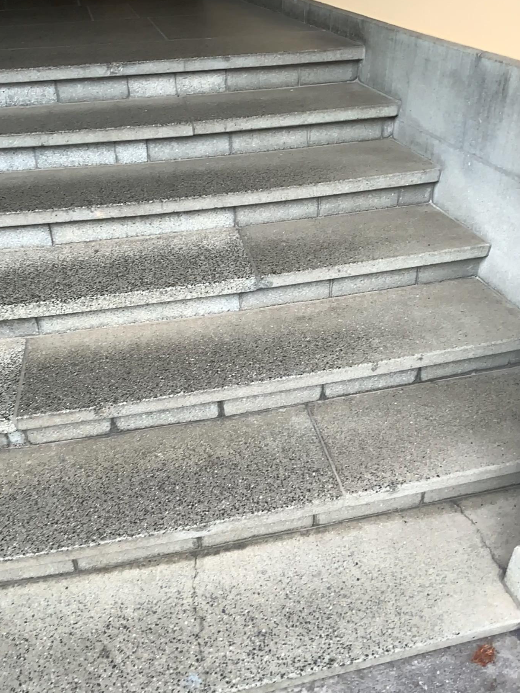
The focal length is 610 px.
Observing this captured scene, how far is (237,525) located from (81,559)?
0.38 meters

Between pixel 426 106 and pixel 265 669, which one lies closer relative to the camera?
pixel 265 669

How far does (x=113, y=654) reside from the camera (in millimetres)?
1349

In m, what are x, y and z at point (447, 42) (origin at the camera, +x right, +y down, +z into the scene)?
(0.61, -0.99, 1.97)

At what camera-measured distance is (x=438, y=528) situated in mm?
1608

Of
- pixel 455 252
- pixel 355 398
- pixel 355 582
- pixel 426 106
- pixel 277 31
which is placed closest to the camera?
pixel 355 582

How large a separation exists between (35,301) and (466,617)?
1414 millimetres

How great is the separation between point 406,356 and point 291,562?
663 millimetres

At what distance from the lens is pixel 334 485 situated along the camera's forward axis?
155cm

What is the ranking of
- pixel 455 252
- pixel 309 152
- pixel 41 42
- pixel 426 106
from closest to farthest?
pixel 455 252
pixel 426 106
pixel 309 152
pixel 41 42

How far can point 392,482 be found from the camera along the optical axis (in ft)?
5.16

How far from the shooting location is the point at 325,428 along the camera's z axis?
1.73 metres

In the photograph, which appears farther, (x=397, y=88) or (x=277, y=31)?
(x=277, y=31)

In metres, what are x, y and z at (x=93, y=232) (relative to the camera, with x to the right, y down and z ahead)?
(-0.55, -0.38, 2.00)

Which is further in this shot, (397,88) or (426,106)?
(397,88)

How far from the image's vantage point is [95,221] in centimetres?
200

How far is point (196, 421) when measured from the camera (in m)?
1.74

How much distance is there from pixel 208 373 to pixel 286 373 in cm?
22

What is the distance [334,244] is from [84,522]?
1.16 metres

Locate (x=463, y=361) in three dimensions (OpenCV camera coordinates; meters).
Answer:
(0.62, 0.05, 1.84)

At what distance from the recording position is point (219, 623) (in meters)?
1.41

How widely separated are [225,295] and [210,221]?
330 millimetres

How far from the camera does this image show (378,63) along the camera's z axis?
2.40 meters
